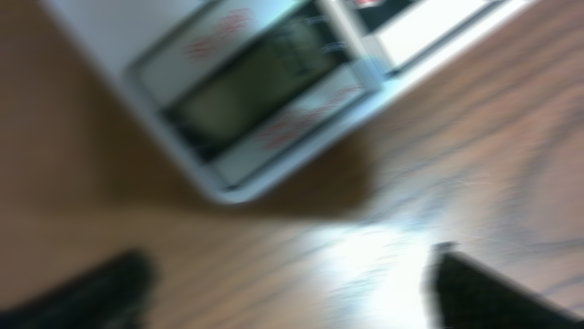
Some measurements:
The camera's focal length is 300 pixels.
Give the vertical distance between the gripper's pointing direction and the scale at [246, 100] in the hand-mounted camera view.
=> Up: 4.7 cm.
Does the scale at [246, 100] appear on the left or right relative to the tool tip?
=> Left.
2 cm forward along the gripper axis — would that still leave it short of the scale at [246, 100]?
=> Yep.
